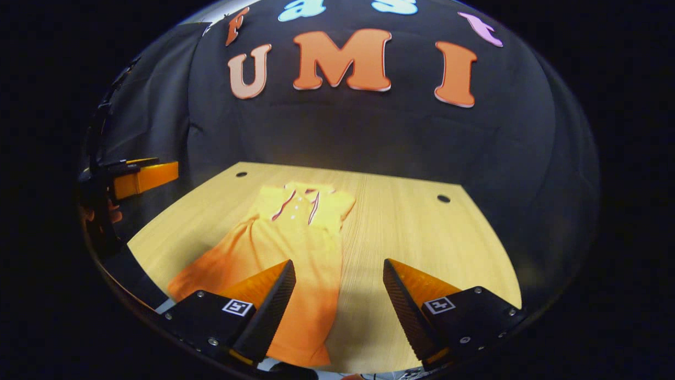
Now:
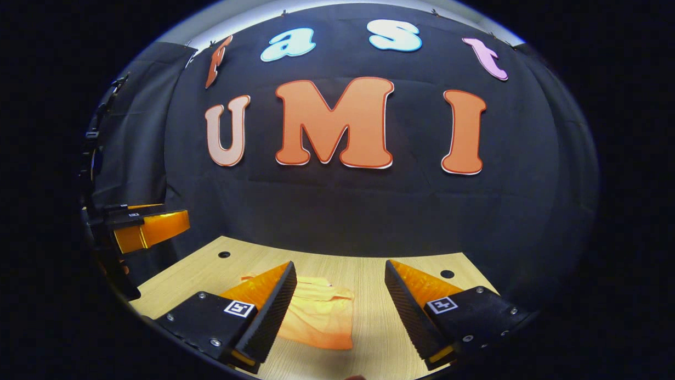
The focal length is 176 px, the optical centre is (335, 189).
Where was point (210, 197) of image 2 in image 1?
[231, 128]
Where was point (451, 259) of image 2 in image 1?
[448, 189]
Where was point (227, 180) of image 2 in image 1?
[248, 110]
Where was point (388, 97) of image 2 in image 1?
[387, 42]
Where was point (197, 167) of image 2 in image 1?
[218, 106]
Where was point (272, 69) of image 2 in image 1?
[289, 26]
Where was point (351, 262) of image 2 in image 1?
[355, 176]
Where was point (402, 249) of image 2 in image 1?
[402, 167]
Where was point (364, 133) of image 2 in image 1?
[367, 64]
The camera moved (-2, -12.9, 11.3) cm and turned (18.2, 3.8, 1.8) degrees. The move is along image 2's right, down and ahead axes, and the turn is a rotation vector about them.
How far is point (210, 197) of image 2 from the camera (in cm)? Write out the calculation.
Match in image 1: (231, 128)
Lens distortion: too large to triangulate
Depth by eye ≈ 64.6 cm
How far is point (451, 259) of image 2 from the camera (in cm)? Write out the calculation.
Match in image 1: (448, 189)
Lens distortion: too large to triangulate
Depth by eye ≈ 49.8 cm
